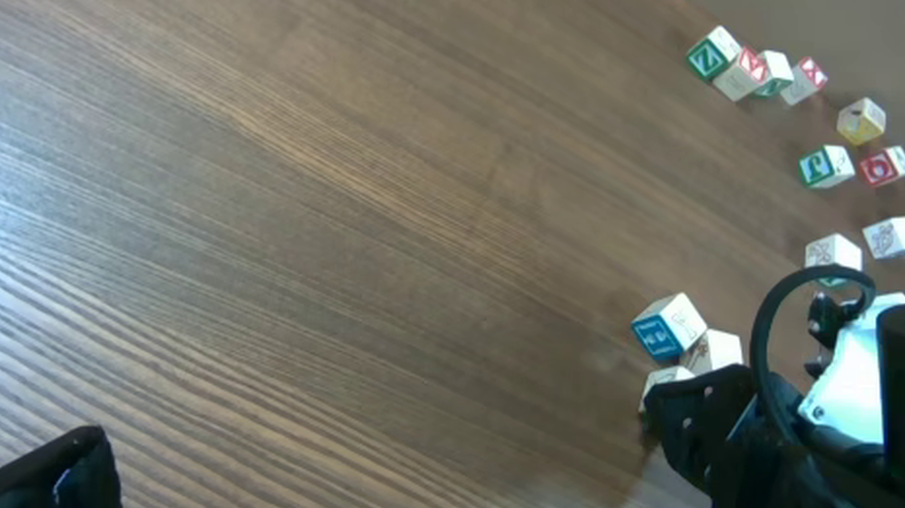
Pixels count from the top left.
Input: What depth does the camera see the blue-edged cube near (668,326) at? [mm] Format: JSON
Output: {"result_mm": 404}
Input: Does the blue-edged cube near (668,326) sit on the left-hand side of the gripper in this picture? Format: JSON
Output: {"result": false}
